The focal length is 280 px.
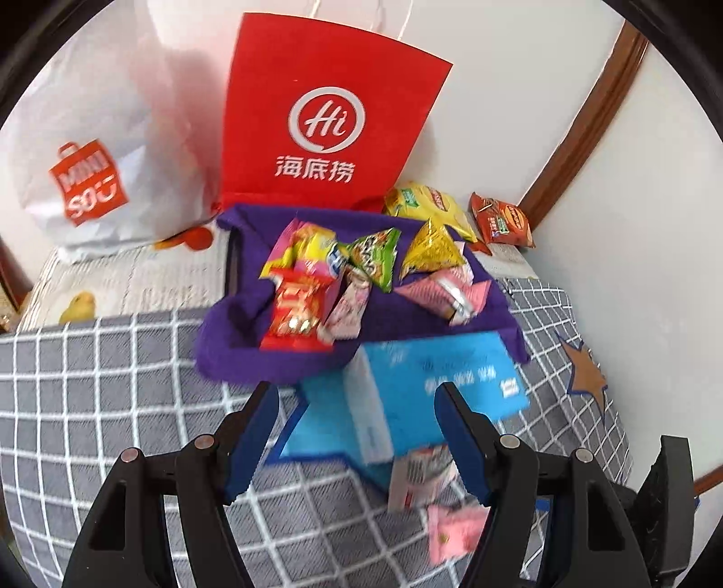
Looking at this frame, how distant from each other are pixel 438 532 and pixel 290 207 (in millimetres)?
378

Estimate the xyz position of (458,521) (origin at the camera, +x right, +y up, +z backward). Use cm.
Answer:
(8.2, -16.6, -16.5)

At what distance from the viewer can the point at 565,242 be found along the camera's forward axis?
0.53 meters

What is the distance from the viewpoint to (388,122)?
10.43 inches

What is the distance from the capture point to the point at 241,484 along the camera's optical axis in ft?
0.22

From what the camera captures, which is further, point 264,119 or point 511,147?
point 511,147

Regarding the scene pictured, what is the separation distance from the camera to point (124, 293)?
0.719 ft

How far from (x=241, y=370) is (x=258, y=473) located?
8.1cm

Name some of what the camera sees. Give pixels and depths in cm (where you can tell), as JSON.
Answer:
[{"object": "purple cloth", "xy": [225, 348], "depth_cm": 19.0}, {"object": "grey checked bed cover", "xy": [113, 370]}, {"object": "red bag", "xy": [326, 113], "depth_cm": 24.3}, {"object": "blue tissue pack", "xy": [433, 385]}]

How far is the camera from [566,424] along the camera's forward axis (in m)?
0.28

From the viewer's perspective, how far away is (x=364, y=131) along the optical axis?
0.890ft

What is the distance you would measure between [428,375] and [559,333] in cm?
37.2

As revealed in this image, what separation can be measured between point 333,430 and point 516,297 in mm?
369

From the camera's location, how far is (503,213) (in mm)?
534

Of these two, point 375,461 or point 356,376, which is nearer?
point 375,461

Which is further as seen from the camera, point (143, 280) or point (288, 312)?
point (143, 280)

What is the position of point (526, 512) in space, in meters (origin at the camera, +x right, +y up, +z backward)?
(0.040, -0.046, -0.043)

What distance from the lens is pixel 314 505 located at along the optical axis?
170 millimetres
